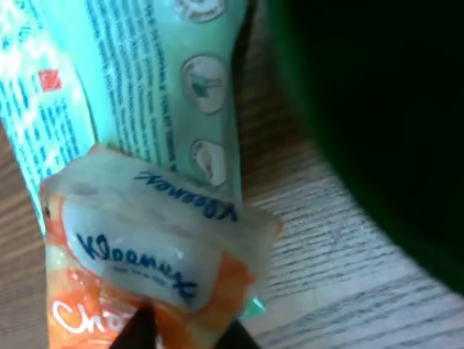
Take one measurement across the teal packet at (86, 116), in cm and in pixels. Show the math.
Real size: about 6.3 cm
Opposite edges: (0, 116), (234, 116)
Apparent size = 234 - 0 = 234 px
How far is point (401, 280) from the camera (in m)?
0.116
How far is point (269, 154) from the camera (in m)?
0.110
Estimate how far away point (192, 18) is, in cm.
7.5
